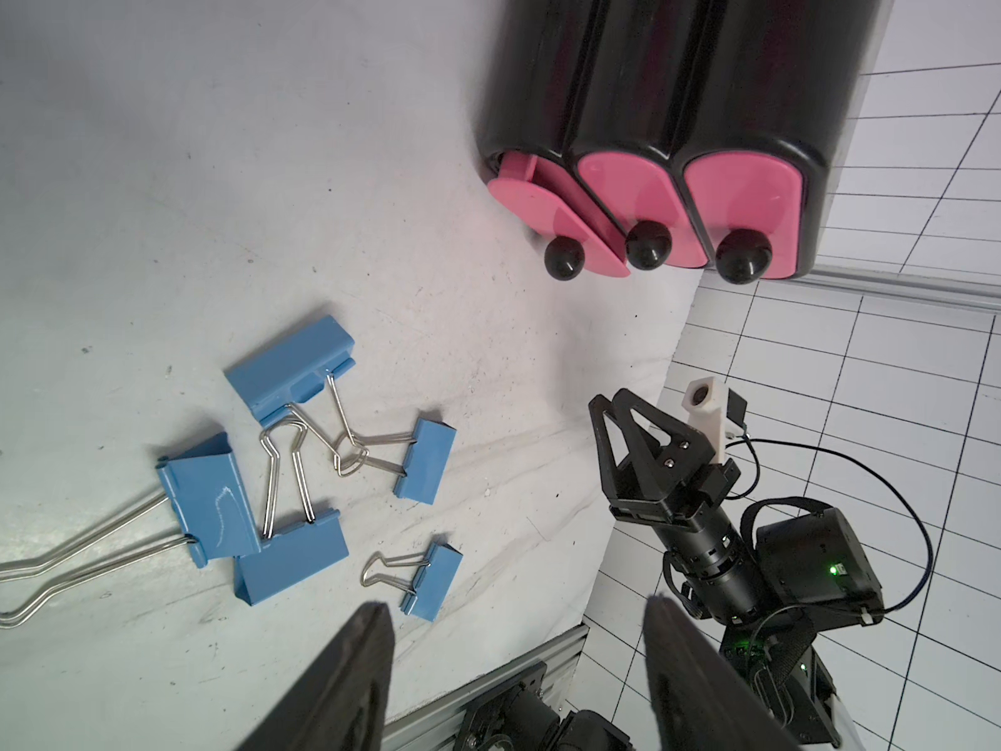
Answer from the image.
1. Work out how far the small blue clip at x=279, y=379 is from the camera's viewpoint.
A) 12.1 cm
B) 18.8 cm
B)
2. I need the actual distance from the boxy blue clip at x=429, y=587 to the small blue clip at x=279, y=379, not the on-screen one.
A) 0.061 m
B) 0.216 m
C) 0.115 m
B)
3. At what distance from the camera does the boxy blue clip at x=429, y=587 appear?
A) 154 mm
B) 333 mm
B)
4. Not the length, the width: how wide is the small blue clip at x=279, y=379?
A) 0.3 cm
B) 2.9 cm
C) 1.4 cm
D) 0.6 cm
B)
